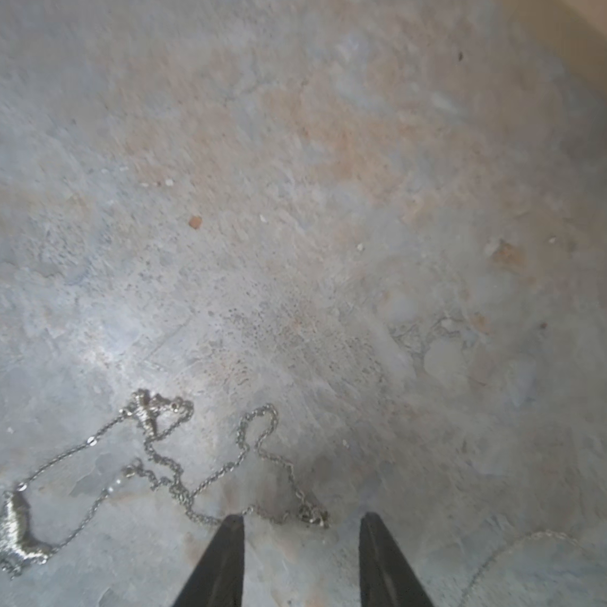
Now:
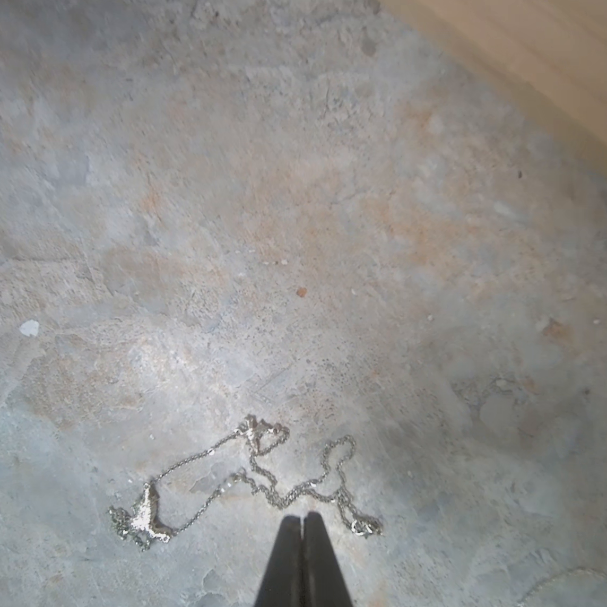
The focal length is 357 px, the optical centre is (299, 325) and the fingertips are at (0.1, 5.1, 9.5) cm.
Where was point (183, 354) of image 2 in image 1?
[42, 316]
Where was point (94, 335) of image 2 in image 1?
out of view
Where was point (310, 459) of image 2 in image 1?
[222, 438]
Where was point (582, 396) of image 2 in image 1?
[538, 331]
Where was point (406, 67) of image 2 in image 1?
out of view
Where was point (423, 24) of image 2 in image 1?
out of view
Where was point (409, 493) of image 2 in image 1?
[346, 467]
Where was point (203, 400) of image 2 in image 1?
[76, 375]
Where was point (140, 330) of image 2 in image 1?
out of view
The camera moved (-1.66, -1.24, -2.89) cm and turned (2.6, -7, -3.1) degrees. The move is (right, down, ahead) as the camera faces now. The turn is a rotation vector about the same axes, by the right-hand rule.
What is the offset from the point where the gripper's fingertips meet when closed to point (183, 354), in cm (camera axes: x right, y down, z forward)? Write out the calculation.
Same point in image 1: (42, 316)
Lens distortion: small
With the camera's turn undone = (42, 316) rotated by (-2.6, 7, 3.1) degrees = (104, 321)
Parallax in x = 104 - 183 = -79 px
Pixels from centre = 104 - 299 = -195 px
Depth = (focal length * move right - pixels from centre * move ahead) / parallax = (357 * (-1.66) - (-195) * (-2.89)) / (-79) = (-592.62 - 563.55) / (-79) = -1156.17 / (-79) = 14.6 cm
Right of the camera = (x - centre x) * depth / focal length = (183 - 299) * 14.6 / 357 = -4.7 cm
Down from the camera = (y - centre y) * depth / focal length = (354 - 325) * 14.6 / 357 = 1.2 cm
From the fingertips = (right, down, depth) - fingertips = (-4.7, 1.2, 14.6) - (0.1, 5.1, 9.5) = (-4.8, -3.9, 5.1) cm
Between the fingers? no
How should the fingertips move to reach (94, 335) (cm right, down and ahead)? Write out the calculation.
Same point in image 1: out of view, so can't triangulate
Depth by eye ≈ 15.1 cm
Right of the camera = (x - centre x) * depth / focal length = (94 - 299) * 15.1 / 357 = -8.7 cm
Down from the camera = (y - centre y) * depth / focal length = (335 - 325) * 15.1 / 357 = 0.4 cm
From the fingertips = (right, down, depth) - fingertips = (-8.7, 0.4, 15.1) - (0.1, 5.1, 9.5) = (-8.8, -4.7, 5.6) cm
Between the fingers? no
